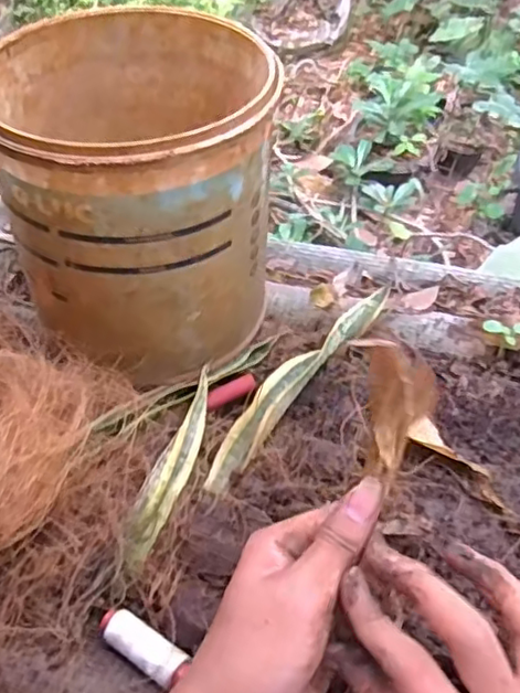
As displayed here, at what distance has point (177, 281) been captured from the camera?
418 millimetres

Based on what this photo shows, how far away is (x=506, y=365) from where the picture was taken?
49.9 centimetres

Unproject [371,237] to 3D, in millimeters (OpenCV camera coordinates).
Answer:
(298, -294, 1843)

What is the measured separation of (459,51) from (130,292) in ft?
6.948

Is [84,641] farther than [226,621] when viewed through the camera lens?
Yes

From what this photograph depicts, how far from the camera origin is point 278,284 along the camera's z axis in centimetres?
54.6

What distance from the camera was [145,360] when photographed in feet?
1.456

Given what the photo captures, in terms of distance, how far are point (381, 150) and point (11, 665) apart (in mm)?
1687

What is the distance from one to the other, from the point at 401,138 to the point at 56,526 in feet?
5.507

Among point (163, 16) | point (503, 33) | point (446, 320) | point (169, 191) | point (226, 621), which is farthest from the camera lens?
point (503, 33)

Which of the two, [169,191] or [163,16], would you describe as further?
[163,16]

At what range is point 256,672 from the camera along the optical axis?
27.2cm

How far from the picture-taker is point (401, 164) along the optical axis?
1.875 m

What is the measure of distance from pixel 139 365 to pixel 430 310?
0.233 meters

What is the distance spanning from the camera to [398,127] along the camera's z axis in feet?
5.970

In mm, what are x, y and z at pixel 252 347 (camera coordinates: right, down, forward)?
(-6, 0, 495)

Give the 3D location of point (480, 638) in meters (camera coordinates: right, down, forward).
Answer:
(0.083, 0.110, 0.264)

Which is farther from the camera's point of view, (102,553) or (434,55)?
(434,55)

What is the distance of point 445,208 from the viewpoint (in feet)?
6.741

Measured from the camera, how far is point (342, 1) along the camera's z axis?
2.357 metres

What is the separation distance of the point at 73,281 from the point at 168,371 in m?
0.091

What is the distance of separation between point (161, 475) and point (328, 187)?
1.650 meters

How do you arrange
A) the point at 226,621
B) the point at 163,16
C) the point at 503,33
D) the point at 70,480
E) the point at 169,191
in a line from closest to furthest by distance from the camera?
the point at 226,621, the point at 169,191, the point at 70,480, the point at 163,16, the point at 503,33
